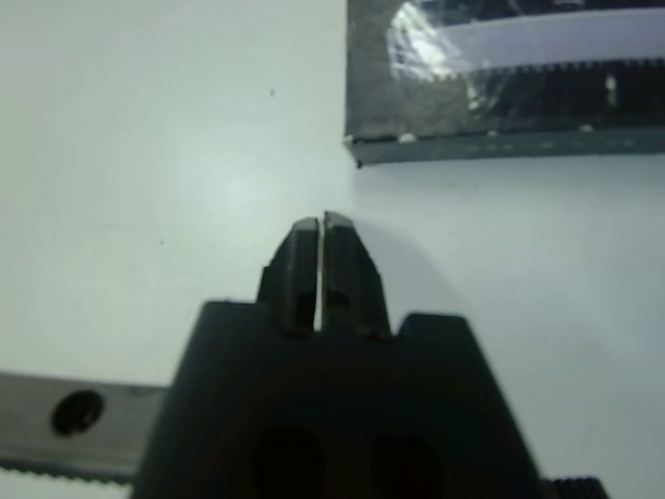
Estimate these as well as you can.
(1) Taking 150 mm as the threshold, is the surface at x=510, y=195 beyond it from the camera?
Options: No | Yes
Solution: No
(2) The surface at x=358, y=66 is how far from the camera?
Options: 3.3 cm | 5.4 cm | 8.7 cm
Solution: 8.7 cm
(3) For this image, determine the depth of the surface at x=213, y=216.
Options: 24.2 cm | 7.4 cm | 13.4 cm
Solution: 13.4 cm
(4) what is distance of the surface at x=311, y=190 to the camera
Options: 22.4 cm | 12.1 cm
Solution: 12.1 cm
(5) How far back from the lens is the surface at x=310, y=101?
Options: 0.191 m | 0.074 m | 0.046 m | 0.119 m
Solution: 0.119 m
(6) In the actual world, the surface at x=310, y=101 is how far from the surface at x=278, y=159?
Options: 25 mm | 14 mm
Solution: 25 mm
